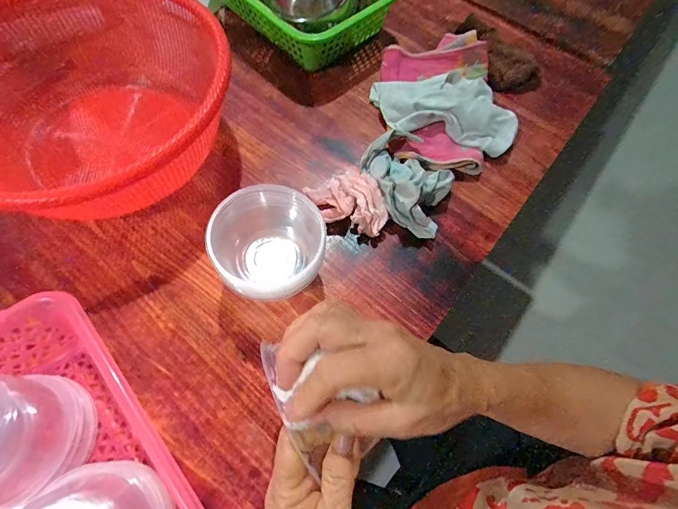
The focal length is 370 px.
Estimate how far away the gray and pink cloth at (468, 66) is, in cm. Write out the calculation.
Opposite edges: (472, 30), (472, 175)
Real size: about 21.3 cm
Size in pixels = 175 - 30 = 145 px
Depth = focal length * real size / size in pixels = 370 * 21.3 / 145 = 54.4 cm
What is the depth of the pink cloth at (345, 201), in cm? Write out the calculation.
Opposite edges: (345, 168), (377, 236)
Real size: about 9.6 cm
Size in pixels = sqrt((377 - 345)^2 + (236 - 168)^2) = 75 px
Depth = focal length * real size / size in pixels = 370 * 9.6 / 75 = 47.4 cm
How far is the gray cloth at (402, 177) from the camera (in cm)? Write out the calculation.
Opposite edges: (363, 154), (437, 229)
Real size: about 13.6 cm
Size in pixels = sqrt((437 - 363)^2 + (229 - 154)^2) = 105 px
Depth = focal length * real size / size in pixels = 370 * 13.6 / 105 = 47.9 cm
